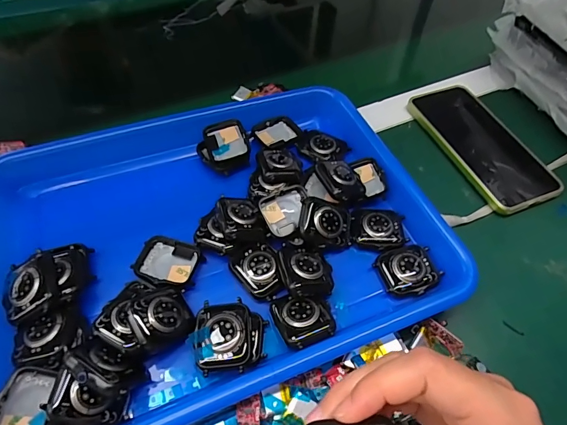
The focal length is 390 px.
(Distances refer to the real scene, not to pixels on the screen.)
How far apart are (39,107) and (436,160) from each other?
933 millimetres

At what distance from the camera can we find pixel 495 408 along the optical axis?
0.500 ft

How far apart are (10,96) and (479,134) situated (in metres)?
0.983

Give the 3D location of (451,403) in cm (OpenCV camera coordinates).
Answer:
(6.6, 7.5, 15.5)

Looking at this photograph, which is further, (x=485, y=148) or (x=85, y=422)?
(x=485, y=148)

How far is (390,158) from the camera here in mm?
345

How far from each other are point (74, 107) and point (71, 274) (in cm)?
84.5

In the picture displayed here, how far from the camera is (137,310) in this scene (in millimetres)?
243

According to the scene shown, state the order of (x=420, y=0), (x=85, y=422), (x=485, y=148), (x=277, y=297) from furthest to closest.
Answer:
(x=420, y=0), (x=485, y=148), (x=277, y=297), (x=85, y=422)

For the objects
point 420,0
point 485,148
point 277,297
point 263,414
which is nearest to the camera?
point 263,414

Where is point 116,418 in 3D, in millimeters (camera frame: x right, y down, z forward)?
(-97, 120, 229)

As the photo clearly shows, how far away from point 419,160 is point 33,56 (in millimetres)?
924

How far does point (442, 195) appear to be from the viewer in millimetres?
372

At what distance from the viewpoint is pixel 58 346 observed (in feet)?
0.794

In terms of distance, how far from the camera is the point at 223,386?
0.812 ft

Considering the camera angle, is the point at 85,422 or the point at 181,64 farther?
the point at 181,64

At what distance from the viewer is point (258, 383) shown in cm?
24.8

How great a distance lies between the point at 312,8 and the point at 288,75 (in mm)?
321

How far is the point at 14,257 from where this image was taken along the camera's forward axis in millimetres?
285

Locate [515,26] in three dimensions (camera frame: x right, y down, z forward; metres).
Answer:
(0.249, -0.200, 0.424)

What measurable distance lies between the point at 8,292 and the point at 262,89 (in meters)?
0.303

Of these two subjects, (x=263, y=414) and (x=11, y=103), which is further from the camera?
(x=11, y=103)

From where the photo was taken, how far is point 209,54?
4.389ft
